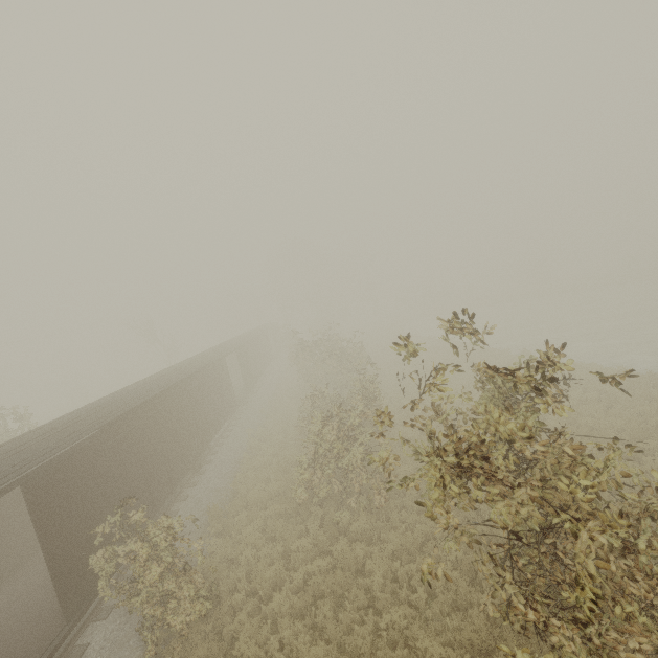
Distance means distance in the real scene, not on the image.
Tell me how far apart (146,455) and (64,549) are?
154 inches

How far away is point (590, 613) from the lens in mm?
3252

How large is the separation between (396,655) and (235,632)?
163 inches

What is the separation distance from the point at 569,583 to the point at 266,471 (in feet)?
43.7

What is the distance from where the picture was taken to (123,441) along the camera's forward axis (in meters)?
10.5

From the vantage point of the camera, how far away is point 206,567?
33.5ft

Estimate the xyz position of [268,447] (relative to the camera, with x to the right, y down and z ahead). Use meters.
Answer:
(-3.40, 6.63, 18.62)

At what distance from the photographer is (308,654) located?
22.7 feet

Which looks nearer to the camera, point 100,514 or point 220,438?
point 100,514

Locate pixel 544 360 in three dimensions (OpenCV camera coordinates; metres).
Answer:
(3.05, 0.45, 4.74)

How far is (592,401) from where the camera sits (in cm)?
1548

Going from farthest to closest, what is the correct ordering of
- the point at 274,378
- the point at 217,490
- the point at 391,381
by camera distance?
the point at 274,378, the point at 391,381, the point at 217,490

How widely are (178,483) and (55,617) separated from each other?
5.50 m

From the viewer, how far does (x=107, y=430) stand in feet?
32.4

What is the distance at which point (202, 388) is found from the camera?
17323 mm

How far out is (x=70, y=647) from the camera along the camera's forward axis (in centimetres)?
809

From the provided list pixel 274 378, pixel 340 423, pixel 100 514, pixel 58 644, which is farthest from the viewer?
pixel 274 378

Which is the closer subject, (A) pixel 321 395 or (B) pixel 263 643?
(B) pixel 263 643

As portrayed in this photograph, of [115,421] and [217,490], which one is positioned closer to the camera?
[115,421]

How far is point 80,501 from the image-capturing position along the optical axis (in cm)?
833

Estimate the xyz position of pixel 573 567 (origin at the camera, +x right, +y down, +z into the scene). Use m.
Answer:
(3.07, 3.00, 4.19)
